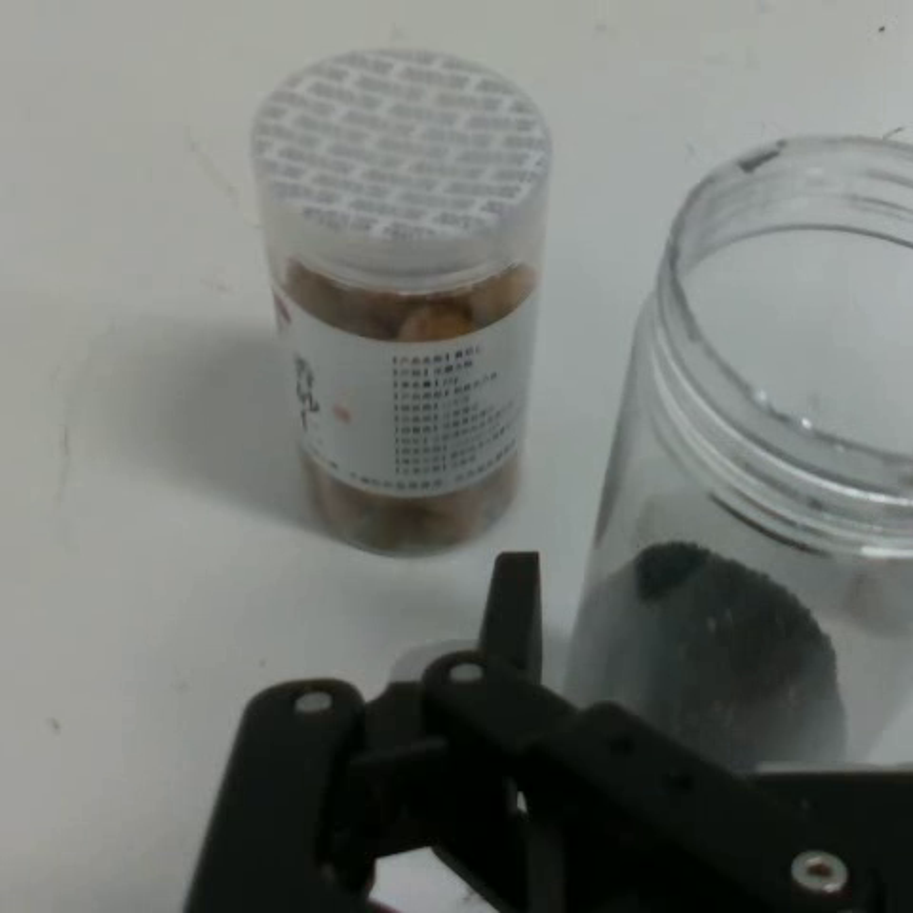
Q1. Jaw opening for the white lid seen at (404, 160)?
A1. 6.1 cm

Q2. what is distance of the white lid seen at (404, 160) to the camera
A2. 24.7 cm

